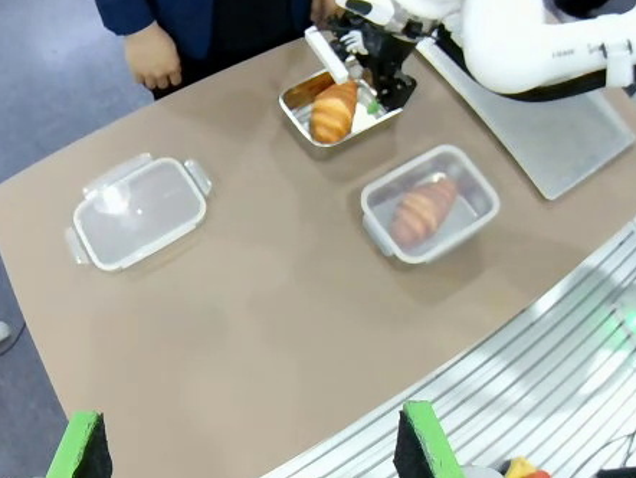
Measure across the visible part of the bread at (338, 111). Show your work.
True size ≈ 6.5 cm
Edges: (312, 106), (353, 114)
Size in the image = √((353 − 312)² + (114 − 106)²) = 42 px
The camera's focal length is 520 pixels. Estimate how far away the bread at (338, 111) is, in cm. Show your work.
Distance = focal length × true size / size in the image = 520 × 6.5 / 42 = 80.5 cm
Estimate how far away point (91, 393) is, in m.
0.683
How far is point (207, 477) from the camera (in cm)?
64.2
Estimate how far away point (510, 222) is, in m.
0.754
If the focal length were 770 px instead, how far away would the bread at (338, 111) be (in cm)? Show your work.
Distance = focal length × true size / size in the image = 770 × 6.5 / 42 = 119.2 cm
